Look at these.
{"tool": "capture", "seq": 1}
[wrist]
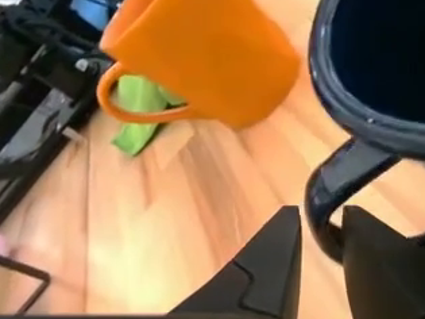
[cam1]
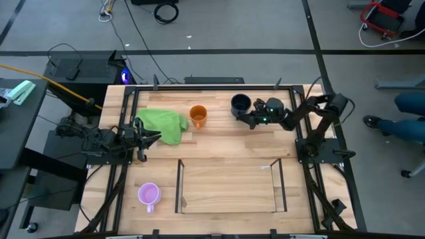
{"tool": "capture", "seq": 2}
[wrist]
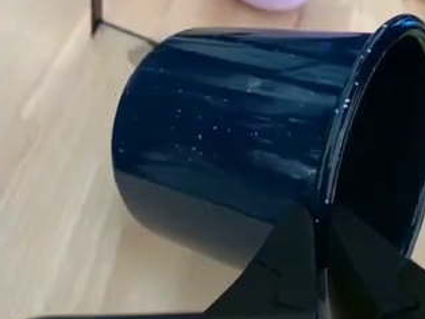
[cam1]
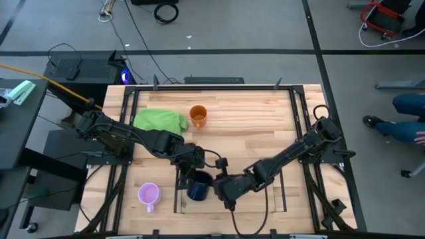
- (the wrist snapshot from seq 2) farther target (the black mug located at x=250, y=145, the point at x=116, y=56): The point at x=116, y=56
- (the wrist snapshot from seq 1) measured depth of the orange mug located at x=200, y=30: 0.24 meters
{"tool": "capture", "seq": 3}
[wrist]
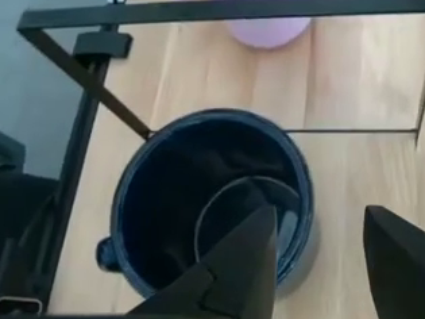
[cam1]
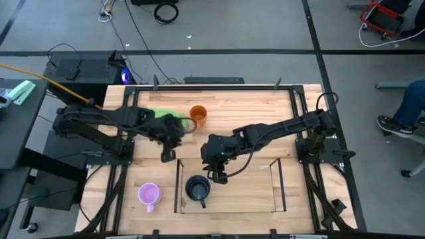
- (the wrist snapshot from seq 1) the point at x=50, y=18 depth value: 0.67 meters
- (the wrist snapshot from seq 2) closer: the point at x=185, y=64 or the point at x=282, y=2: The point at x=185, y=64
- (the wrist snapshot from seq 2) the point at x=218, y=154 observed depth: 0.13 meters
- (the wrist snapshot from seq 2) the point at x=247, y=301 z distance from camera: 0.06 meters
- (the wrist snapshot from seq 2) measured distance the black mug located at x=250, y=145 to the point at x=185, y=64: 0.04 meters
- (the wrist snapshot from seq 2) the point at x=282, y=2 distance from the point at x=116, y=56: 0.13 meters
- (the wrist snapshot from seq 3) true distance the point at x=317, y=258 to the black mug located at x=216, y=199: 0.08 meters
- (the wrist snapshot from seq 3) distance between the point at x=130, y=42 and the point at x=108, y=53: 0.02 meters
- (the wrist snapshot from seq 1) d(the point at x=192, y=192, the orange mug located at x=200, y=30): 0.11 meters
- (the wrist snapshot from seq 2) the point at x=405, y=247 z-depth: 0.16 meters
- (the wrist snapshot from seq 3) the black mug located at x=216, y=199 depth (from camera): 0.28 meters
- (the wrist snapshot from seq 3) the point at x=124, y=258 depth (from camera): 0.22 meters
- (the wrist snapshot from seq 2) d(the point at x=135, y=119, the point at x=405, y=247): 0.11 meters
